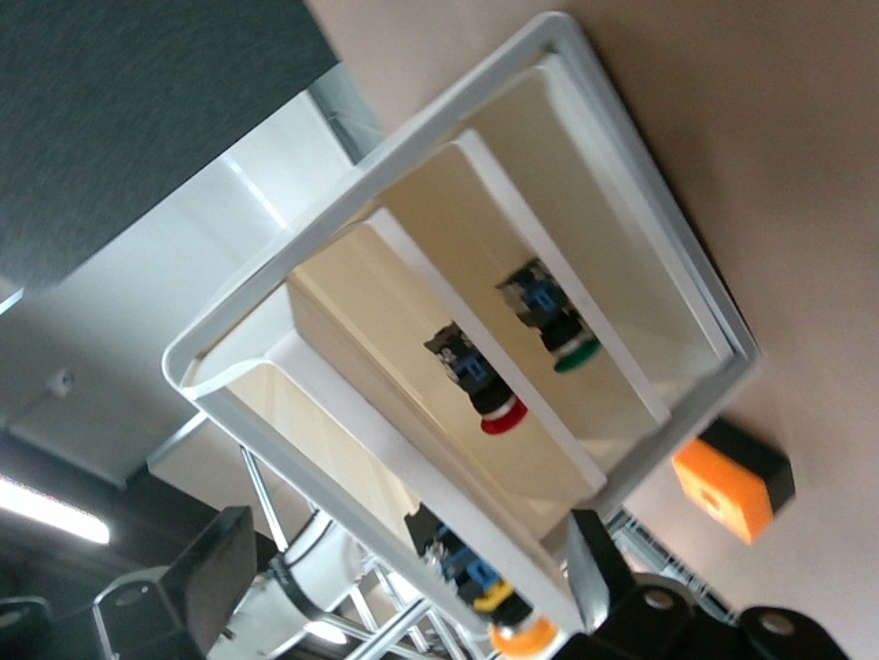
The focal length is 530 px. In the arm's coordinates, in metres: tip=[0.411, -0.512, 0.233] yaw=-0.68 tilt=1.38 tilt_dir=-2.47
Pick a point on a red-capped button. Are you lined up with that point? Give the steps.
Red-capped button: at (474, 385)
Spot straight below the gripper: right of the picture
Offset right in the picture ≈ -0.029 m
Offset up in the picture ≈ -0.174 m
Picture right, in the arm's axes = (cos(yaw), sin(yaw)) = (cos(-0.68), sin(-0.68)) = (0.778, -0.629)
Picture up, in the arm's axes = (-sin(yaw), cos(yaw)) = (0.629, 0.778)
Move = offset right × picture right + offset up × picture up = -0.029 × (0.778, -0.629) + (-0.174) × (0.629, 0.778) = (-0.132, -0.117) m
Target = tip + move = (0.411, -0.512) + (-0.132, -0.117) = (0.279, -0.629) m
Length of the move = √((-0.132)² + (-0.117)²) = 0.176 m
Lined up (within 0.02 m)? 0.176 ≥ 0.02, so no
